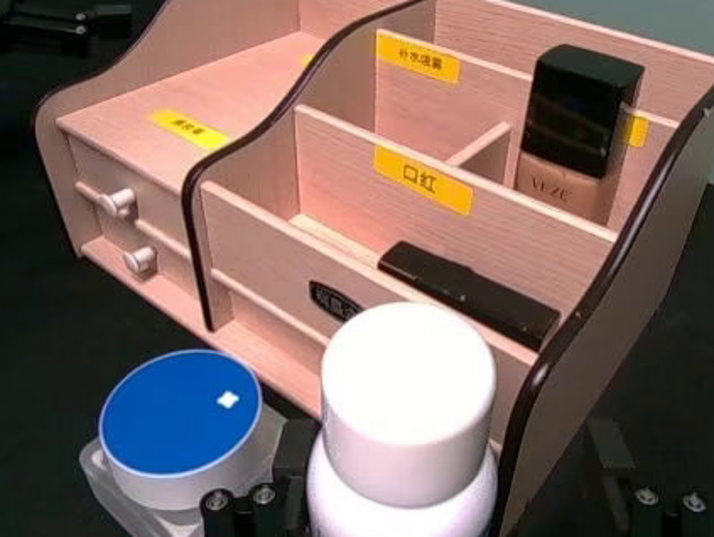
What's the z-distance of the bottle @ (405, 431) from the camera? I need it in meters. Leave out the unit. 0.123
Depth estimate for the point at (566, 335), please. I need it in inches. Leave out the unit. 7.9
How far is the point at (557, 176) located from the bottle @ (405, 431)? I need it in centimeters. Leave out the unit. 17.2
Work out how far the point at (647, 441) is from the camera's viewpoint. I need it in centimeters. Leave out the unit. 28.6
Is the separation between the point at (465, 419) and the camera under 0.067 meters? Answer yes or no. no
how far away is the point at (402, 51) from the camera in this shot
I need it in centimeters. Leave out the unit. 32.1
